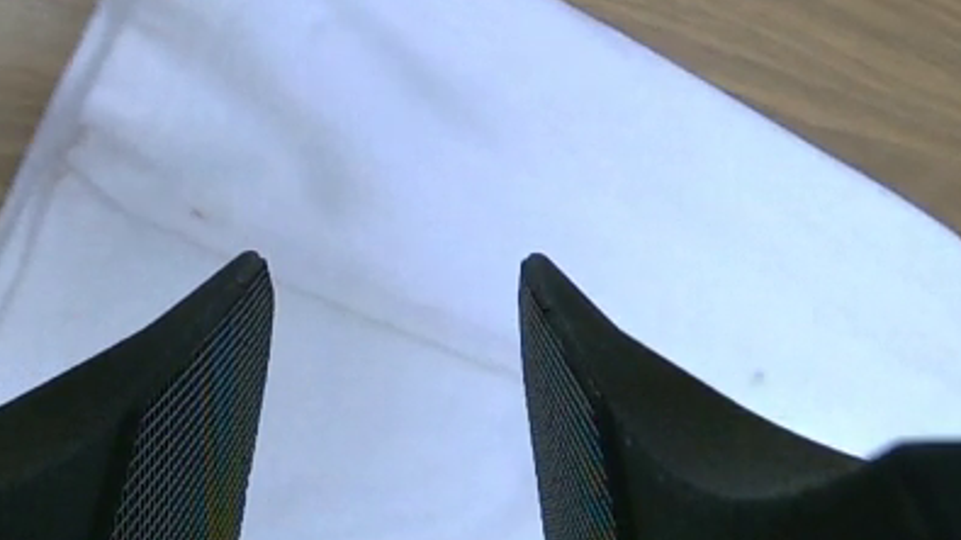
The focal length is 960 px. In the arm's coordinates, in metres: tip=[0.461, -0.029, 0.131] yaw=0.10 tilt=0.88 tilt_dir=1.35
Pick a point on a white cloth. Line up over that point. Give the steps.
White cloth: at (312, 81)
Spot straight below the gripper: (259, 204)
Error right in the image ≈ 0.014 m
Error up in the image ≈ 0.033 m
Image right, in the arm's axes = (cos(yaw), sin(yaw)) = (cos(0.10), sin(0.10)) = (0.995, 0.100)
Image up, in the arm's axes = (-sin(yaw), cos(yaw)) = (-0.100, 0.995)
Move = error right · image right + error up · image up = 0.014 · (0.995, 0.100) + 0.033 · (-0.100, 0.995) = (0.011, 0.034) m
New position = tip + move = (0.461, -0.029) + (0.011, 0.034) = (0.472, 0.005) m
Distance to move = √(0.011² + 0.034²) = 0.036 m
Lined up before moving (within 0.02 m)? 0.036 ≥ 0.02, so no
